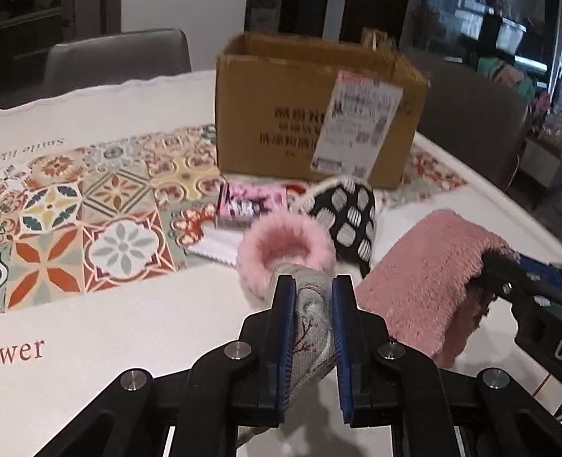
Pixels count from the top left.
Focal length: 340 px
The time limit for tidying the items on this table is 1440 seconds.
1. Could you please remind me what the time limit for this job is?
1440 seconds.
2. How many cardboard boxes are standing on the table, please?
There is one cardboard box on the table.
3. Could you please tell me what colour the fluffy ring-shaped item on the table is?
The fluffy ring-shaped item is pink.
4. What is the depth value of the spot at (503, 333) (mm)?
264 mm
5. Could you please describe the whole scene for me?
A black gripper is reaching over a table with a white cover and a patterned tile design, and it is holding a greyish piece of fabric. On the table are a fluffy pink ring, a small pink printed packet, a black item with a white pattern and an open cardboard box, while another black gripper on the right holds a pink cloth. Dark chairs can be seen behind the table.
